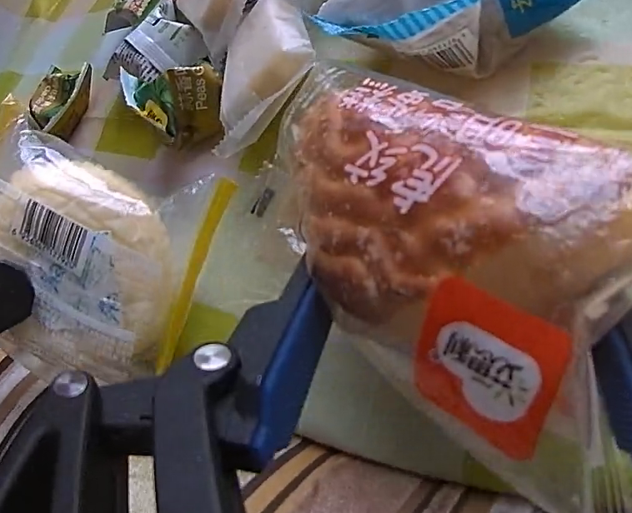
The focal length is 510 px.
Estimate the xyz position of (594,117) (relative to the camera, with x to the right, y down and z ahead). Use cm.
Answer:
(9.1, -4.4, 14.6)

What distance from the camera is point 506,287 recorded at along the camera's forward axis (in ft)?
0.25

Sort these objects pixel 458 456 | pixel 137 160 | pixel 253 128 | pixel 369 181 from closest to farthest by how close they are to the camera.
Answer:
pixel 369 181
pixel 458 456
pixel 253 128
pixel 137 160

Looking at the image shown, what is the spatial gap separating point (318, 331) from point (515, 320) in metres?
0.04

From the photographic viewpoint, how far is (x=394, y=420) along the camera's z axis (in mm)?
150

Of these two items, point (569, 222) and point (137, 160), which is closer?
point (569, 222)

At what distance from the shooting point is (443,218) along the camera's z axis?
8.3cm

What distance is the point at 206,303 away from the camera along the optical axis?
196mm

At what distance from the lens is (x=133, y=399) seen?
83mm

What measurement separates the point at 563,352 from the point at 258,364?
0.05m

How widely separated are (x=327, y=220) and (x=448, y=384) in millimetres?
39

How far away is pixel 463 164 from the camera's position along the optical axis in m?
0.08

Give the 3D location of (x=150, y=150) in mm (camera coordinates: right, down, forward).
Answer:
(-84, -48, 243)

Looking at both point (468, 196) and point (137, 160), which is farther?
point (137, 160)

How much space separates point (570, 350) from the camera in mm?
73

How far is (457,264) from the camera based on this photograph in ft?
0.26

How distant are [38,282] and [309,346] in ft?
0.33
